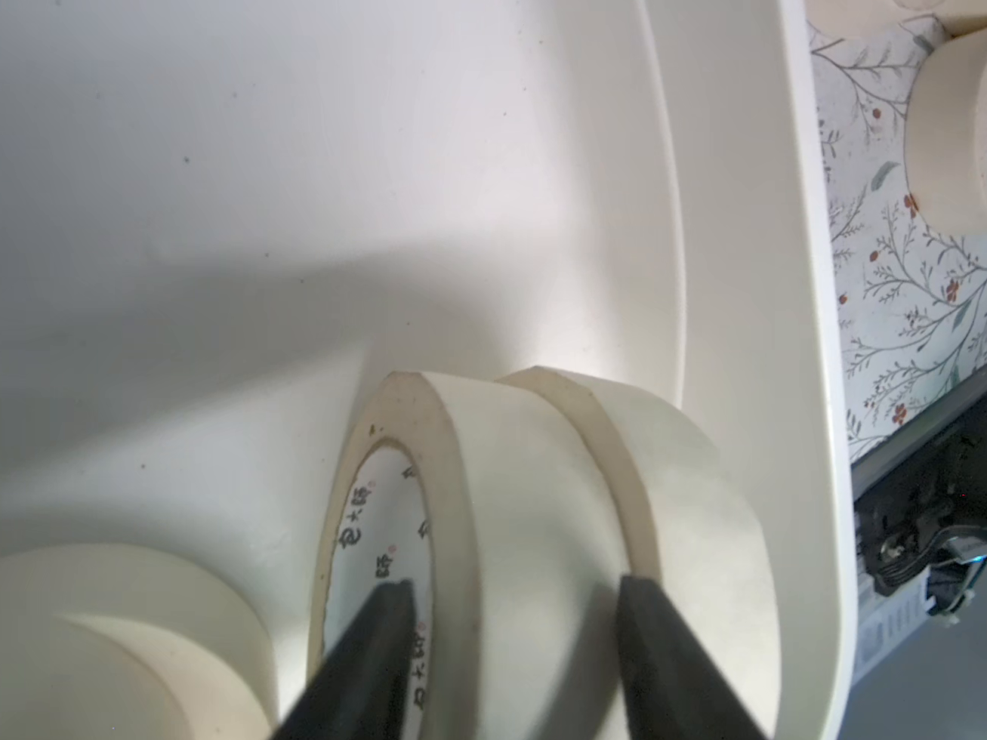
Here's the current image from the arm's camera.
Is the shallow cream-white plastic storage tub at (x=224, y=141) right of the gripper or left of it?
left

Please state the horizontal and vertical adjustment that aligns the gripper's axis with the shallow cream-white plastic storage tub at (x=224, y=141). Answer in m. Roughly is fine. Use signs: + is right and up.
(-0.08, 0.06)

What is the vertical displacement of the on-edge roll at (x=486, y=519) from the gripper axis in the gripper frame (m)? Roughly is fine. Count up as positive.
0.02

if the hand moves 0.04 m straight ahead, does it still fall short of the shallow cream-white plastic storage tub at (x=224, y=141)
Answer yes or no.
yes

